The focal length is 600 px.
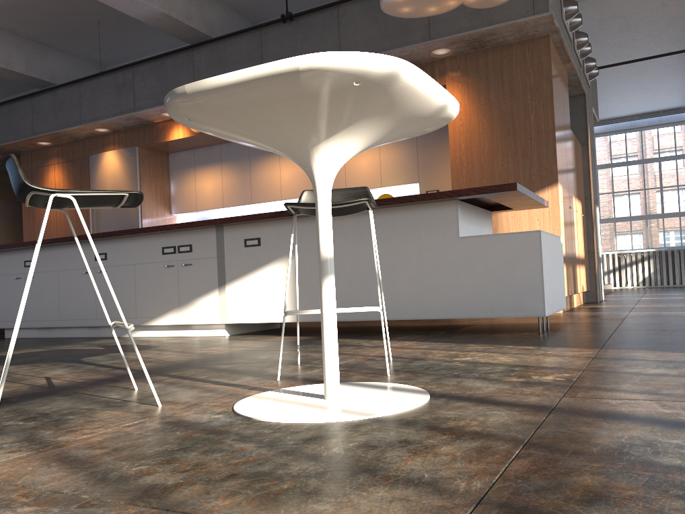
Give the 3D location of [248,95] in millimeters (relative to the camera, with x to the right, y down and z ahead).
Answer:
(-254, -437, 1639)

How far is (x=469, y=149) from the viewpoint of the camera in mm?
6136

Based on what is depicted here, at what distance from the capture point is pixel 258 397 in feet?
6.60

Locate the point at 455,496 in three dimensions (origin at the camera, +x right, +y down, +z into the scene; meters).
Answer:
(0.19, 0.40, 0.99)

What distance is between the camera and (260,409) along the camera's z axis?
5.88 ft

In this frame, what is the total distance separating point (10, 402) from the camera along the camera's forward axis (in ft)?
7.31

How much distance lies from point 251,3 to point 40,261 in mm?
4024

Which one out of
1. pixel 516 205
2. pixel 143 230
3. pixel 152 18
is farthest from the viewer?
pixel 152 18

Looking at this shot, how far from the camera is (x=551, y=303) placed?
393 centimetres

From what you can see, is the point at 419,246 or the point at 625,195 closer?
the point at 419,246

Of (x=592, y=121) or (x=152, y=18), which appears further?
(x=592, y=121)

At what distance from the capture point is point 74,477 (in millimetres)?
1237

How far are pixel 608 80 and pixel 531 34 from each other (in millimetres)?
6241

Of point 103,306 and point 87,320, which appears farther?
point 87,320

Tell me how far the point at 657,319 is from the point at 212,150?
244 inches

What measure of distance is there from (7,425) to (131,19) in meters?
7.31

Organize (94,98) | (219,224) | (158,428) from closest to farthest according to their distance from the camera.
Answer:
(158,428)
(219,224)
(94,98)

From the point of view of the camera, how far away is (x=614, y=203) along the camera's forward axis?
45.6ft

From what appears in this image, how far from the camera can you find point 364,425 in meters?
1.54

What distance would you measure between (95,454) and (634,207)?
1444cm

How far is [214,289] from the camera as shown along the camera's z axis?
5.01 m

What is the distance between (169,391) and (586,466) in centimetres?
163

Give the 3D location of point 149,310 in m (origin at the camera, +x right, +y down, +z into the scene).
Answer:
(-1.71, 0.47, 5.36)
